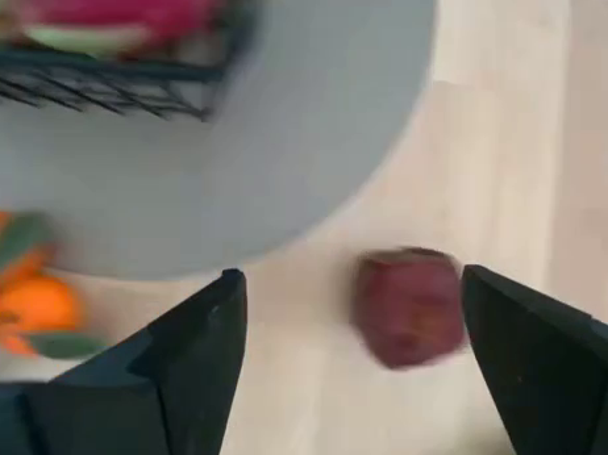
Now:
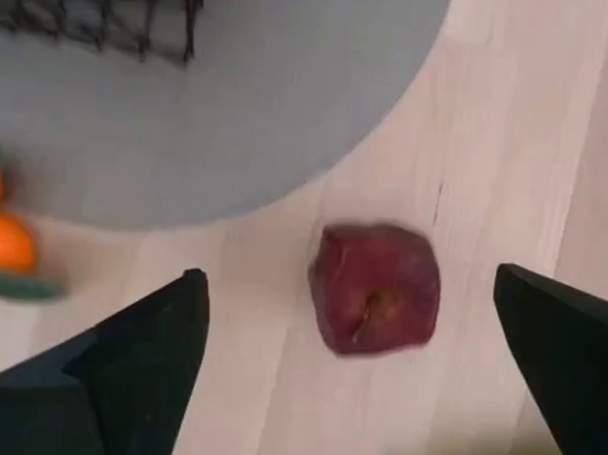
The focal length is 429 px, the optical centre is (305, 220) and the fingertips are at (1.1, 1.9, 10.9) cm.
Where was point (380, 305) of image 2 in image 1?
[421, 320]
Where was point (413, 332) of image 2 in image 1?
[447, 342]
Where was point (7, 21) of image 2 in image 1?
[33, 99]
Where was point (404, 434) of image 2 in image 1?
[439, 434]
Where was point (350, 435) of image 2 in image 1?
[393, 441]
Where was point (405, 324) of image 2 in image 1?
[441, 335]
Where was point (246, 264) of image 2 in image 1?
[282, 295]
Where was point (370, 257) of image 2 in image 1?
[410, 280]
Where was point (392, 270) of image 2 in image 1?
[429, 289]
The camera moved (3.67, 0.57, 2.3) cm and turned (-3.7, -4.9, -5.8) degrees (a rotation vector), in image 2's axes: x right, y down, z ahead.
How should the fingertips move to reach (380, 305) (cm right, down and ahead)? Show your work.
Same point in image 1: (421, 320)
Lens distortion: small
Without the rotation = (421, 320) rotated by (3.7, 4.9, 5.8) degrees = (450, 307)
Shift in x = 450 − 380 = 70 px
Pixels from centre = 450 − 305 = 145 px
Depth = (focal length × move right − pixels from centre × move ahead) ÷ shift = (429 × 3.67 − 145 × 2.3) ÷ 70 = (1574.43 − 333.5) ÷ 70 = 1240.93 ÷ 70 = 17.7 cm
Right of the camera = (x − centre x) × depth ÷ focal length = (380 − 305) × 17.7 ÷ 429 = 3.1 cm
Down from the camera = (y − centre y) × depth ÷ focal length = (305 − 220) × 17.7 ÷ 429 = 3.5 cm
Offset = (right, down, depth) − fingertips = (3.1, 3.5, 17.7) − (1.1, 1.9, 10.9) = (2.0, 1.6, 6.8) cm
Between the fingers? no
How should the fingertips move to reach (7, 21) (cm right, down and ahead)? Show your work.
Same point in image 1: (33, 99)
Lens distortion: small
Without the rotation = (33, 99) rotated by (3.7, 4.9, 5.8) degrees = (91, 50)
Shift in x = 91 − 7 = 84 px
Pixels from centre = 91 − 305 = -214 px
Depth = (focal length × move right − pixels from centre × move ahead) ÷ shift = (429 × 3.67 − (-214) × 2.3) ÷ 84 = (1574.43 − (-492.2)) ÷ 84 = 2066.63 ÷ 84 = 24.6 cm
Right of the camera ≈ -17.4 cm
Down from the camera ≈ -11.6 cm
Offset = (right, down, depth) − fingertips = (-17.4, -11.6, 24.6) − (1.1, 1.9, 10.9) = (-18.5, -13.5, 13.7) cm
Between the fingers? no
